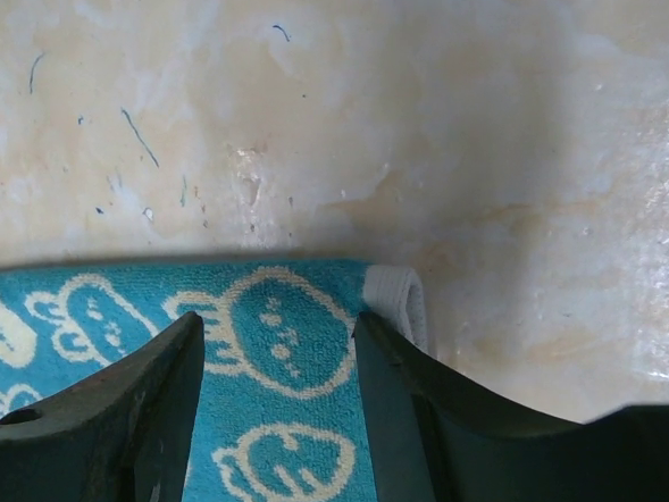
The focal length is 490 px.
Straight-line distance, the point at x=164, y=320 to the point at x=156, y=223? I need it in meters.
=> 0.038 m
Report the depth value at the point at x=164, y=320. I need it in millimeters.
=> 185 mm
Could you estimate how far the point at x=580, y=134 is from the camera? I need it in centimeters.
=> 12.5 cm
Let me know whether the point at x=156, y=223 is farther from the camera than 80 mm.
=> Yes
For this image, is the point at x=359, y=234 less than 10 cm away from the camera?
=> No
